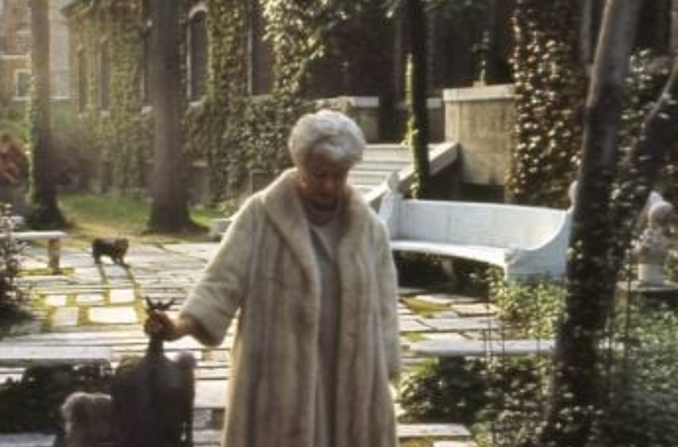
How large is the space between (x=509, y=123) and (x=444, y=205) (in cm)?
339

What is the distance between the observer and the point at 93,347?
7538 mm

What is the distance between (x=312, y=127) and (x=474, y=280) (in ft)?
29.7

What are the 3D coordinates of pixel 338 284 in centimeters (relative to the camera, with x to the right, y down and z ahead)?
(-1, 21, 394)

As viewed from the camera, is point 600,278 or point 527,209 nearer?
point 600,278

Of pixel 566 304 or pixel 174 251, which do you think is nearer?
pixel 566 304

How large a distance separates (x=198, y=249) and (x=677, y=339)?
10591mm

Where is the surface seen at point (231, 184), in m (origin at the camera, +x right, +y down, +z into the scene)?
(-2.31, -0.84, 24.29)

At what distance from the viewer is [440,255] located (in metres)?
12.9

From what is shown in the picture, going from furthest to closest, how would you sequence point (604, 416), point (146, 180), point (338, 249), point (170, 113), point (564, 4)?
1. point (146, 180)
2. point (170, 113)
3. point (564, 4)
4. point (604, 416)
5. point (338, 249)

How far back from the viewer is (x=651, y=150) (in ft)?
21.6

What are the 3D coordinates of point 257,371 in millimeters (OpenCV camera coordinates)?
(-283, 510, 3892)

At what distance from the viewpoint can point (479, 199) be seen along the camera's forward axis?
17756mm

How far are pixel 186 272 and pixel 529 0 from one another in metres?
6.06

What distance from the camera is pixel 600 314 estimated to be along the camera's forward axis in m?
6.00

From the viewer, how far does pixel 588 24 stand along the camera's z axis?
14.9 m

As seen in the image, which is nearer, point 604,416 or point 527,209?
point 604,416

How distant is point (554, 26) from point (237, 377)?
1238 centimetres

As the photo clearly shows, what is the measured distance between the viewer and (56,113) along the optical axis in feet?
105

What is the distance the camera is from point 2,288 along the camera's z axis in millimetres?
10758

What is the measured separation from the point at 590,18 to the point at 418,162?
297 cm

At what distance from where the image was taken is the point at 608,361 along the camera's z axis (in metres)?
6.10

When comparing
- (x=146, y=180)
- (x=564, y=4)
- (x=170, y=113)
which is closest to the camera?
(x=564, y=4)
